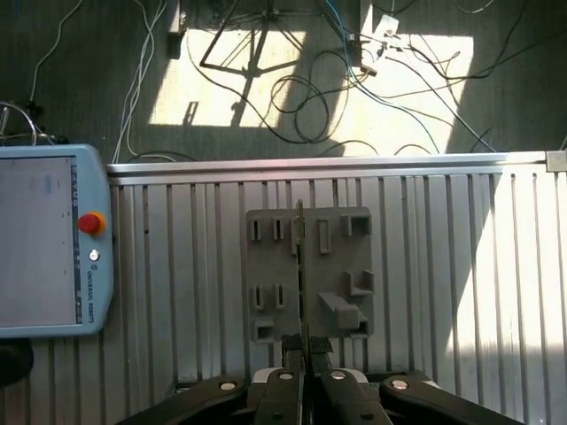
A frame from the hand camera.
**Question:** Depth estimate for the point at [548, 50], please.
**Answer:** 1.52 metres

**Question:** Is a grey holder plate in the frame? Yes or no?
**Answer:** yes

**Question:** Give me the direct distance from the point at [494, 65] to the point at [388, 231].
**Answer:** 1.35 metres

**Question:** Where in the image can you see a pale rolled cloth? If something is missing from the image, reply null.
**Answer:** null

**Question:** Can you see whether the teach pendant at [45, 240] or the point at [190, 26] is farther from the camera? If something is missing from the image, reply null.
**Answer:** the point at [190, 26]

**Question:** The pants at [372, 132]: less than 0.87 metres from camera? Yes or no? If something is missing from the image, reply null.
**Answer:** null

